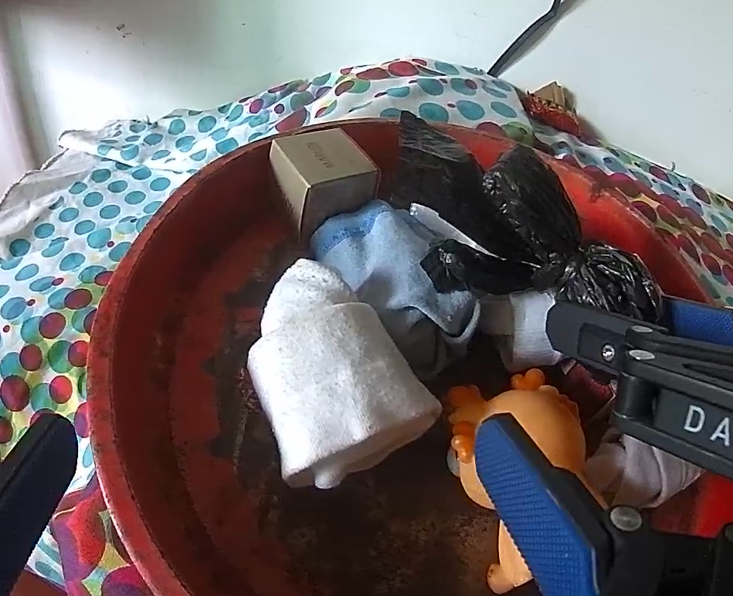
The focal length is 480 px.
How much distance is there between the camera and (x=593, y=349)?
0.150 meters

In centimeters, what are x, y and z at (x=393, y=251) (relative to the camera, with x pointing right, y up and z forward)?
(1.2, 1.9, 20.2)

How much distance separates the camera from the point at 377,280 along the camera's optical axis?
19.7cm

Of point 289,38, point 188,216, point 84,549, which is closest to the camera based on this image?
point 84,549

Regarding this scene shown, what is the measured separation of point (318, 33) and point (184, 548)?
47.3cm

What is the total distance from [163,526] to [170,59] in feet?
1.797

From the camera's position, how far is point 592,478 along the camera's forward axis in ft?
0.574

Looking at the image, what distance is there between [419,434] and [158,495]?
3.93 inches

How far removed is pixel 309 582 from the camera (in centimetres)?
14.7

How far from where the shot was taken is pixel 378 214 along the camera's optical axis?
0.232 meters

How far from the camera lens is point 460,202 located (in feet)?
0.574

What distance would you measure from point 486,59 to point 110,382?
1.440 feet

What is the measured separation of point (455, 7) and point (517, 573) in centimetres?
44.8

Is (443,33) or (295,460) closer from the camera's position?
(295,460)

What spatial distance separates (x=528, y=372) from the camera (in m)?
0.191

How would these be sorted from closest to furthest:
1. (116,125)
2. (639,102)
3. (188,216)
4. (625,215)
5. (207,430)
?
(207,430) < (188,216) < (625,215) < (639,102) < (116,125)

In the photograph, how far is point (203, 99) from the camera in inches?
20.91

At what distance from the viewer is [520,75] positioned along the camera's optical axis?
0.424 m

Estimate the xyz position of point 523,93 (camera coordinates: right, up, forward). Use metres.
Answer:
(0.166, 0.201, 0.433)

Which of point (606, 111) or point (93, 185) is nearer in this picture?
point (606, 111)

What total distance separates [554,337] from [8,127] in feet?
2.988

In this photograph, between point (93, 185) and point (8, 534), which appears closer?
point (8, 534)

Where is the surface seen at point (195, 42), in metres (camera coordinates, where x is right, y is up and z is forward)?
(-0.190, 0.302, 0.475)
